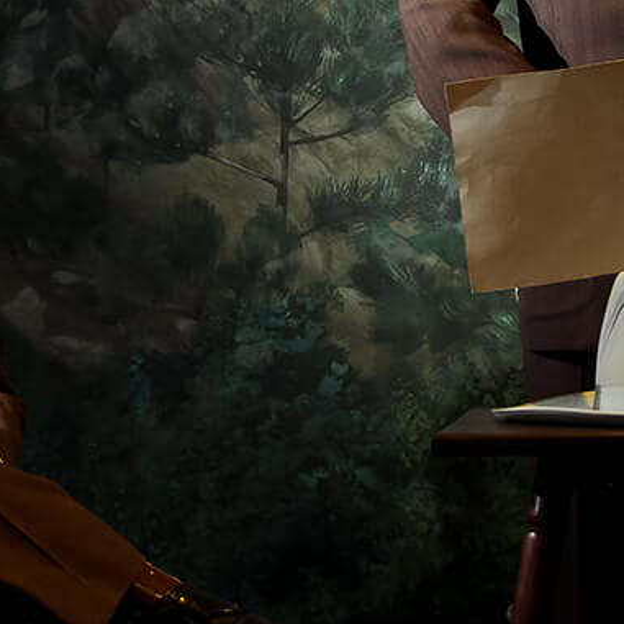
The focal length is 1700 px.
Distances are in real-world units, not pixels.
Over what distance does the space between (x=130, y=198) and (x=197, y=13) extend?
0.45 m

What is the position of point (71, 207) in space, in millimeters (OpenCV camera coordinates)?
(-546, -237, 3833)

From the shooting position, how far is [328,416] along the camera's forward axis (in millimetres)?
3791

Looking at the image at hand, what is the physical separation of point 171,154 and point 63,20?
0.40 metres

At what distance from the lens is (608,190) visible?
216cm

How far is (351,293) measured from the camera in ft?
12.4

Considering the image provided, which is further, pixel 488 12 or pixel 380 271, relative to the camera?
pixel 380 271

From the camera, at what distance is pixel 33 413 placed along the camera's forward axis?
386cm

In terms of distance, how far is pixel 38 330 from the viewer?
3844mm

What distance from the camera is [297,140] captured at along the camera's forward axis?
3785mm

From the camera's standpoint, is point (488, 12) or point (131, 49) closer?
point (488, 12)

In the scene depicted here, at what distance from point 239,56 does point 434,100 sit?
136cm

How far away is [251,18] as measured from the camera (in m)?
3.79

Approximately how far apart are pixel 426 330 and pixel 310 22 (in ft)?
2.41

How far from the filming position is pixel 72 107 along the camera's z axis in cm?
383

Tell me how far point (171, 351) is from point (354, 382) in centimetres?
42

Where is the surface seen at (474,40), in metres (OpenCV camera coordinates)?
(0.24, -0.40, 2.47)

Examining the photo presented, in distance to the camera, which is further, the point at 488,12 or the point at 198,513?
the point at 198,513

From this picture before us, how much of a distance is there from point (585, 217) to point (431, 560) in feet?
5.61

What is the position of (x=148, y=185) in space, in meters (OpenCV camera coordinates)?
(-0.37, -0.28, 3.81)

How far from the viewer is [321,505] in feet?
12.4
